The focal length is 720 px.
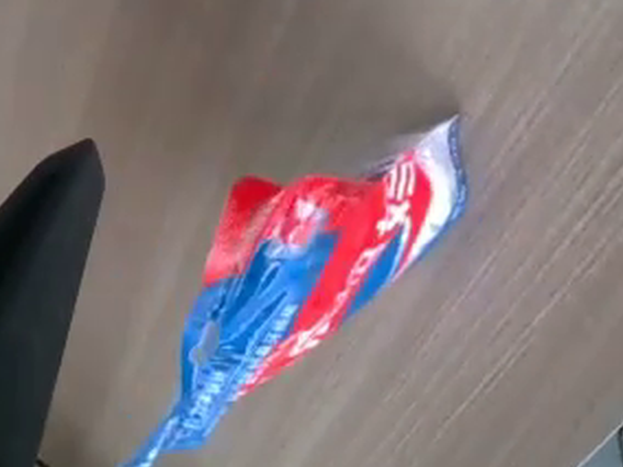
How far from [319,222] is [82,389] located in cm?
41.3

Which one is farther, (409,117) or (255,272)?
(409,117)

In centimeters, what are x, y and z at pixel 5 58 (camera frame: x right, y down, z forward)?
(-21.2, -12.2, 49.6)

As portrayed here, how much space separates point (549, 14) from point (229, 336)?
0.676ft

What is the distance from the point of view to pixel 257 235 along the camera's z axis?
0.21 m

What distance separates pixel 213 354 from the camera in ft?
0.77

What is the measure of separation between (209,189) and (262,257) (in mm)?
236

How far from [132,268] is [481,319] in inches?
9.60

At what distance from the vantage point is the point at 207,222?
453mm

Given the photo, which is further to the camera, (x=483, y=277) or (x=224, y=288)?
(x=483, y=277)

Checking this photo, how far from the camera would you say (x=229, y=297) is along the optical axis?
0.22m

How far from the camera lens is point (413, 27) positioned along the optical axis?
0.35 meters

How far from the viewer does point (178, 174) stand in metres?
0.45

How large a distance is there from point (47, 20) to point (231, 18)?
0.15 meters

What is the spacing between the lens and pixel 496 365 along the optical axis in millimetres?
384

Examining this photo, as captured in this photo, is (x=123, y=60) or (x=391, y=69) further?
(x=123, y=60)

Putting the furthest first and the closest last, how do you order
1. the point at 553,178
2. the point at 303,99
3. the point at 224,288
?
the point at 303,99, the point at 553,178, the point at 224,288

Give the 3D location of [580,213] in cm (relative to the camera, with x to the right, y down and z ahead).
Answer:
(12.8, -1.0, 33.8)

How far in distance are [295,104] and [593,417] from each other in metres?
0.23

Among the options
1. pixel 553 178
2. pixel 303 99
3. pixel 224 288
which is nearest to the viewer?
pixel 224 288

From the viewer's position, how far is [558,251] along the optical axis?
1.146ft

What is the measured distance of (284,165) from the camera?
412 mm

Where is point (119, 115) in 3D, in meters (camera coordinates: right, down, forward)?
(-0.123, -0.077, 0.462)
